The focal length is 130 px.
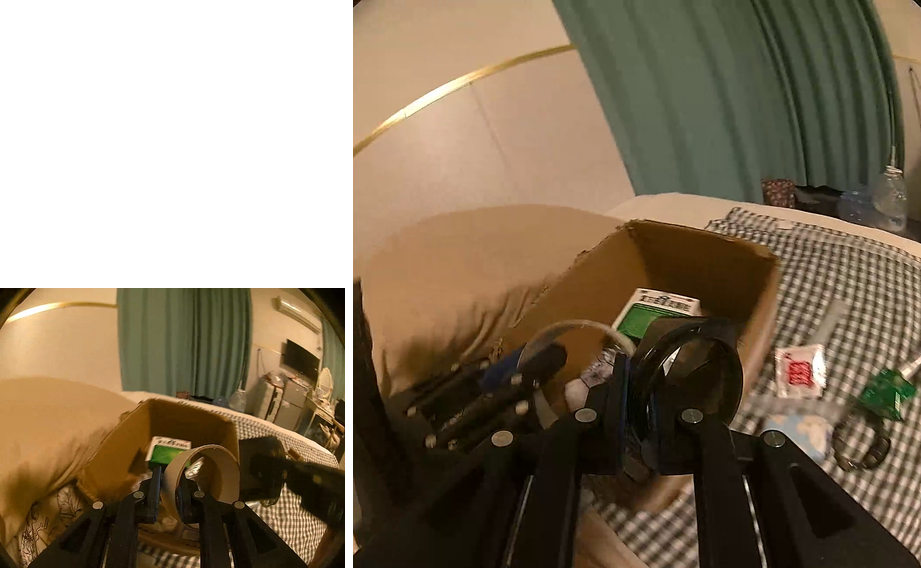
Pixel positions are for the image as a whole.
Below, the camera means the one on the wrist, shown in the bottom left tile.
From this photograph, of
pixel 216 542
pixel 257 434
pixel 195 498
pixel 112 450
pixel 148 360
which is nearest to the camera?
pixel 216 542

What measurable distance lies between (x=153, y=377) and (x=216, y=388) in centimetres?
130.9

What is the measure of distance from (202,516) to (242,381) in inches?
84.71

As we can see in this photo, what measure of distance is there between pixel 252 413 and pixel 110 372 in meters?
1.961

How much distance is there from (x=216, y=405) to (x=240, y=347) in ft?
3.303

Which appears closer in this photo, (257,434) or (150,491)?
(150,491)

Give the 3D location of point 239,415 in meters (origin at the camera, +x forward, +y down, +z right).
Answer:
(0.510, -0.084, 0.311)

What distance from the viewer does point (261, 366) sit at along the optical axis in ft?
4.506

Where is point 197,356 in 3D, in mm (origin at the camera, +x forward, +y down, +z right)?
(1775, -1227, 470)

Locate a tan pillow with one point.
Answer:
[54, 421]

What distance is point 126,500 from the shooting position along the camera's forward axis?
0.230 feet

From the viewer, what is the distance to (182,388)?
1.869 m

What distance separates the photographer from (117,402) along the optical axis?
29.8 cm

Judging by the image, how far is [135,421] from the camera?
0.261 m

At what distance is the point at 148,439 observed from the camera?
33.8 cm

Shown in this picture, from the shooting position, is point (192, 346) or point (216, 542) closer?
point (216, 542)

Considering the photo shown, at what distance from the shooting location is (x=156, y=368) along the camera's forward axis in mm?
1061

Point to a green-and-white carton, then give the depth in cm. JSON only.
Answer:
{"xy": [170, 452], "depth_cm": 25.4}

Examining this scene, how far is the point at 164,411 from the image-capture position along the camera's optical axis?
303 millimetres
